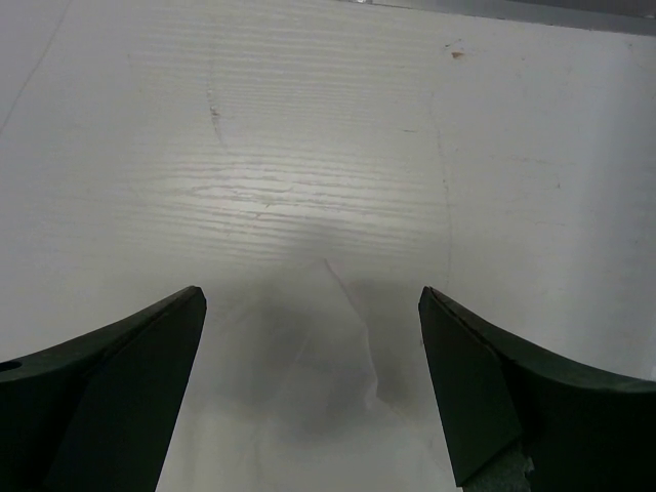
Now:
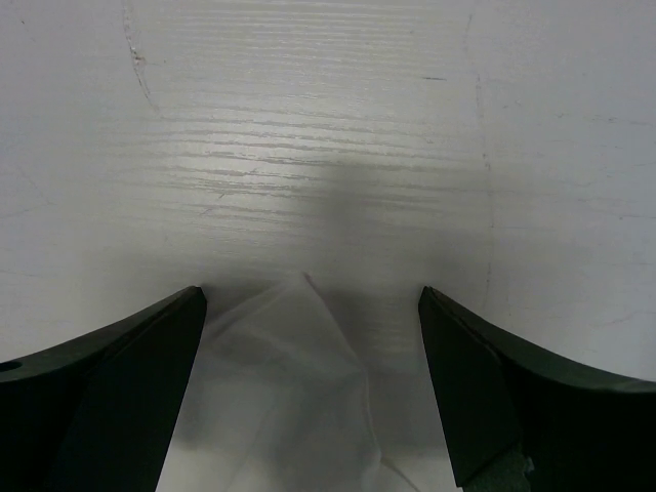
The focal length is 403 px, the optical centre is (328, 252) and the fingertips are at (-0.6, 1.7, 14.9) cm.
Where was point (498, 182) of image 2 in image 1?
[454, 199]
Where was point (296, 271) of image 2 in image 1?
[317, 257]
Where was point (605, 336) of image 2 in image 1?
[531, 306]
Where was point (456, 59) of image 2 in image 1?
[424, 119]
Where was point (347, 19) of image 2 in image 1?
[354, 93]
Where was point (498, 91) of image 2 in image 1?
[452, 139]
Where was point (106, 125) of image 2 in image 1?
[189, 157]
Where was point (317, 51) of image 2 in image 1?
[334, 112]
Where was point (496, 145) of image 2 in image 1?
[452, 174]
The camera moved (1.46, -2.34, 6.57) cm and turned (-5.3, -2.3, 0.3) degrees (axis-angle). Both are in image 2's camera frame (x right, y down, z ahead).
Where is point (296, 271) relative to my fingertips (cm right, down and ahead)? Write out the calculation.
In image 1: (317, 257)
Lens distortion: small
Corrected for the turn = (317, 257) rotated by (5.3, 2.3, -0.3) degrees = (333, 220)
Parallax in y = 220 - 271 = -51 px
Pixels from centre = 220 - 252 = -32 px
Depth = (focal length * move down - pixels from centre * move ahead) / parallax = (403 * (-2.34) - (-32) * 6.57) / (-51) = (-943.02 - (-210.24)) / (-51) = -732.78 / (-51) = 14.4 cm
Right of the camera = (x - centre x) * depth / focal length = (296 - 328) * 14.4 / 403 = -1.1 cm
Down from the camera = (y - centre y) * depth / focal length = (271 - 252) * 14.4 / 403 = 0.7 cm
Offset = (right, down, depth) - fingertips = (-1.1, 0.7, 14.4) - (-0.6, 1.7, 14.9) = (-0.5, -1.0, -0.5) cm
Between the fingers? maybe
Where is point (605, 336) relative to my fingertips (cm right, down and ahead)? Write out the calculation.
In image 1: (531, 306)
Lens distortion: small
Corrected for the turn = (531, 306) rotated by (5.3, 2.3, -0.3) degrees = (550, 268)
Parallax in y = 268 - 336 = -68 px
Pixels from centre = 268 - 252 = 16 px
Depth = (focal length * move down - pixels from centre * move ahead) / parallax = (403 * (-2.34) - 16 * 6.57) / (-68) = (-943.02 - 105.12) / (-68) = -1048.14 / (-68) = 15.4 cm
Right of the camera = (x - centre x) * depth / focal length = (605 - 328) * 15.4 / 403 = 10.6 cm
Down from the camera = (y - centre y) * depth / focal length = (336 - 252) * 15.4 / 403 = 3.2 cm
Offset = (right, down, depth) - fingertips = (10.6, 3.2, 15.4) - (-0.6, 1.7, 14.9) = (11.2, 1.5, 0.5) cm
Between the fingers? no
